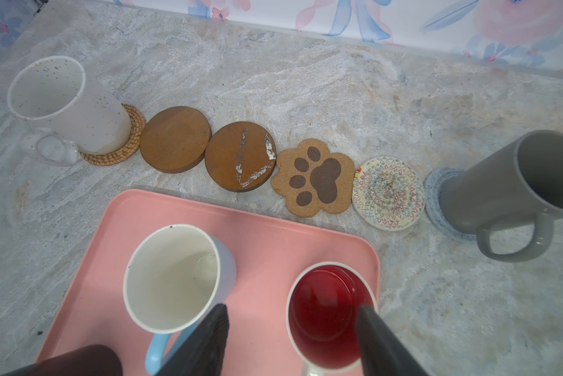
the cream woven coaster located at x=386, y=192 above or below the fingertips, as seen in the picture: above
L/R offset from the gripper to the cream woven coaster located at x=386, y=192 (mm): right by 136
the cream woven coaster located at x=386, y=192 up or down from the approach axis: down
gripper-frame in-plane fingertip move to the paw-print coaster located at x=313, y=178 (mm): right by 27, then down by 42
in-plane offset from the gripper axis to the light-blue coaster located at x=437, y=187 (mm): right by 212, then down by 50
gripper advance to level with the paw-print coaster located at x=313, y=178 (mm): 244
